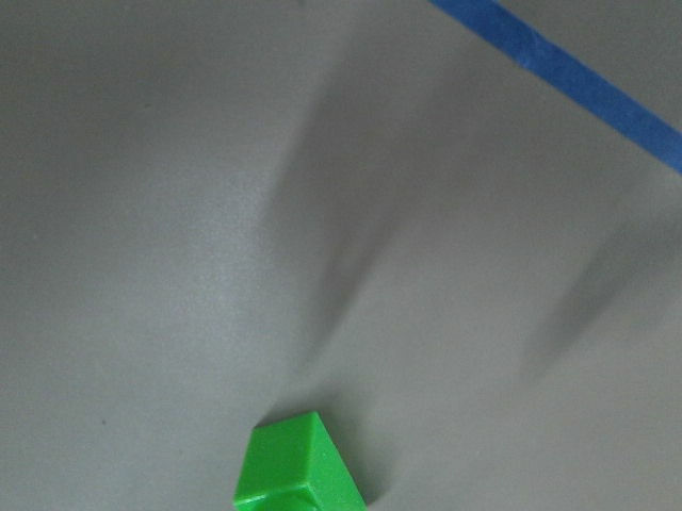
> What depth does the camera see the surface at 571,191 at?
Roughly 17.0 centimeters.
> If I drew a straight line from the surface at 285,432 to the surface at 407,367, how long would it be?
Roughly 5.8 centimeters.
> The surface at 262,224 and the surface at 651,138: distance?
Roughly 13.4 centimeters.
> the depth at the surface at 262,224?
Roughly 17.8 centimeters.
> Guess how far the surface at 651,138 is from the lens.
Roughly 16.1 centimeters.
> From this vantage point, how far off is the surface at 285,432?
Roughly 20.6 centimeters.
> In this picture, how far from the camera is the surface at 137,130?
Roughly 16.6 centimeters.
> Which is closest to the camera between the surface at 19,82 and the surface at 407,367?
The surface at 19,82.
